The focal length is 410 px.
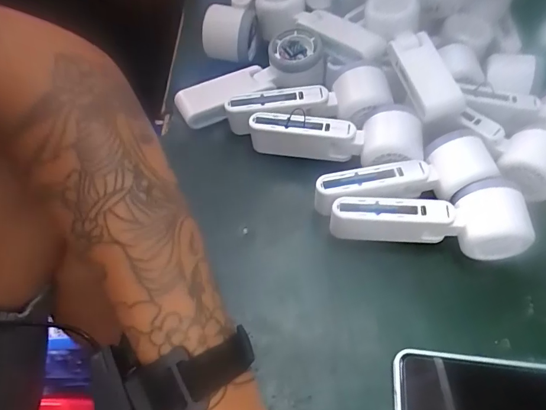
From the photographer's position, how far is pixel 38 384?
0.435m

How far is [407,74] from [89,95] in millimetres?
298

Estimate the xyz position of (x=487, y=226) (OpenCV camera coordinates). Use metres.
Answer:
(0.176, 0.018, 0.326)

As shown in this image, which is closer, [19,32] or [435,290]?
[19,32]

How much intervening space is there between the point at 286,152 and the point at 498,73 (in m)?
0.234

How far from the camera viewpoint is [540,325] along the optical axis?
0.329m

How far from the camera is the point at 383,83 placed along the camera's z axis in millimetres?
414

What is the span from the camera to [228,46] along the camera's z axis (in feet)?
1.758

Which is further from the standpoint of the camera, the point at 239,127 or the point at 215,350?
the point at 239,127

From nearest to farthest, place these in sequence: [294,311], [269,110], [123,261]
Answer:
[123,261] < [294,311] < [269,110]

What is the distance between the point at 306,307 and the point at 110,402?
6.20 inches

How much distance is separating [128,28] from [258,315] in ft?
1.369

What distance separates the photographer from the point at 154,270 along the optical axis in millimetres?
227

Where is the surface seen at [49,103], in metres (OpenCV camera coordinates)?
(-0.123, -0.056, 0.231)

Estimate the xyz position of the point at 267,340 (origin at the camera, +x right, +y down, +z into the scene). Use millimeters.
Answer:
(-4, 109, 324)

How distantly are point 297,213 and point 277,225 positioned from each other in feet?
0.077

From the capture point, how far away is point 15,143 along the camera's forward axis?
0.230m

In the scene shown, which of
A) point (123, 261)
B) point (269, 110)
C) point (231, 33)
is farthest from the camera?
point (231, 33)

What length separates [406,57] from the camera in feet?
1.329

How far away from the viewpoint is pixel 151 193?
9.41 inches

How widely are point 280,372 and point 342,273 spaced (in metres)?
0.098

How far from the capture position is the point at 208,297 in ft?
0.782

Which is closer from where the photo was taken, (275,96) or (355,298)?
(355,298)
